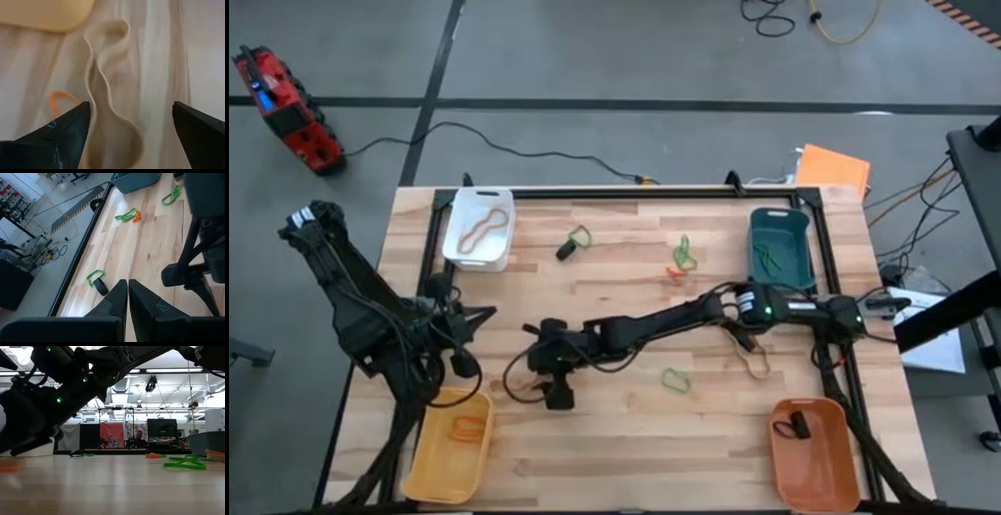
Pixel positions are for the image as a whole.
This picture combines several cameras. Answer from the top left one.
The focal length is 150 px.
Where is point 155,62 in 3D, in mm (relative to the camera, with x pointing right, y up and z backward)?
(42, 21, -145)

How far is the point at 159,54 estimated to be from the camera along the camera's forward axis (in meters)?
0.149

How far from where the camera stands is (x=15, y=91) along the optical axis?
0.467 ft

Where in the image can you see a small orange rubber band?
(62, 99)

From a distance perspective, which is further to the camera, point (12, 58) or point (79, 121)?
point (12, 58)

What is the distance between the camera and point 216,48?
14.6cm

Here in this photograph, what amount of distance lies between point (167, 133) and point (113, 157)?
0.146 ft

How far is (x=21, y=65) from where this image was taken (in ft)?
0.512

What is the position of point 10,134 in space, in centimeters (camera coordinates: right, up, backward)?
(-8.2, -4.0, -12.4)

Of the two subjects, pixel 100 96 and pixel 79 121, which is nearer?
pixel 79 121

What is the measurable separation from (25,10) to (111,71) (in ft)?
0.355

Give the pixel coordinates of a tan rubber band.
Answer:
(117,23)

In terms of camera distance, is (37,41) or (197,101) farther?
(37,41)

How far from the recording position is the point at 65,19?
160 mm

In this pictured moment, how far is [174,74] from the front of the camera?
5.40 inches

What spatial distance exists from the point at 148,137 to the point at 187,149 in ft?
0.107

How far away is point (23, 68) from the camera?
0.504 feet

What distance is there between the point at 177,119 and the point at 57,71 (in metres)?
0.115

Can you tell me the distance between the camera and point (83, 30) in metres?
0.172
